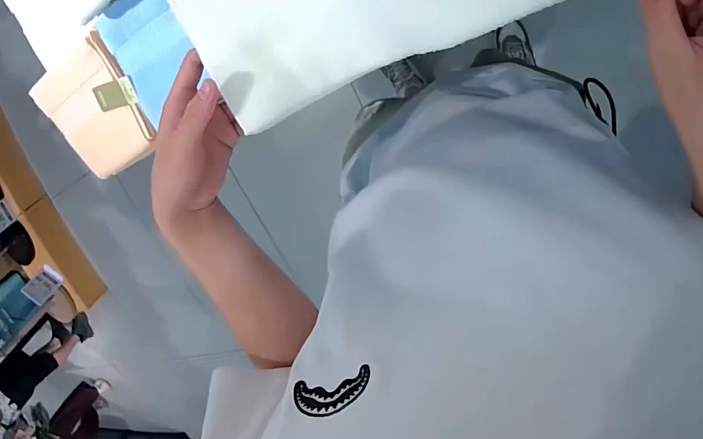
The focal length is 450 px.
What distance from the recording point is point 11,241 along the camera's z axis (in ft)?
7.203

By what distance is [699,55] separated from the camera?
174mm

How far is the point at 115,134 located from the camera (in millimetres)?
561

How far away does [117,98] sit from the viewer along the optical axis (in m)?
0.526

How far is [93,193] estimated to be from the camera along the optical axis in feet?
6.643

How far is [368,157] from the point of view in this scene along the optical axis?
58.7 cm

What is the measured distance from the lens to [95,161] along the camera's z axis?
59.5cm

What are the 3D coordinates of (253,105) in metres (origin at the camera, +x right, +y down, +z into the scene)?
(-0.076, -0.089, 0.342)

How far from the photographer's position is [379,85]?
1405mm

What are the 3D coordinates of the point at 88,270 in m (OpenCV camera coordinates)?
(-1.517, 0.291, 2.290)

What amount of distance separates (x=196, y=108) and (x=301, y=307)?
245mm

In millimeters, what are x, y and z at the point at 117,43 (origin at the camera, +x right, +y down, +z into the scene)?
(-291, -219, 479)

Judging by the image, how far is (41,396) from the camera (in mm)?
2557
